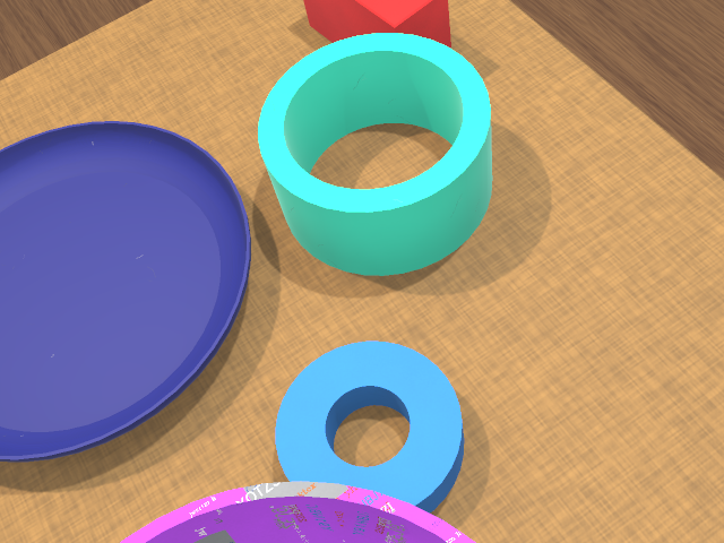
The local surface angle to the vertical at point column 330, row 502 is 9 degrees.
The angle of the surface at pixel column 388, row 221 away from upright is 0 degrees.
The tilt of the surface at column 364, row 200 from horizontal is 0 degrees.
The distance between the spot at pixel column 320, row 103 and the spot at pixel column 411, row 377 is 14.0 cm.
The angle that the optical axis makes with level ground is 57 degrees.
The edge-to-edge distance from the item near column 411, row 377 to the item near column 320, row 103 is 4.1 cm.
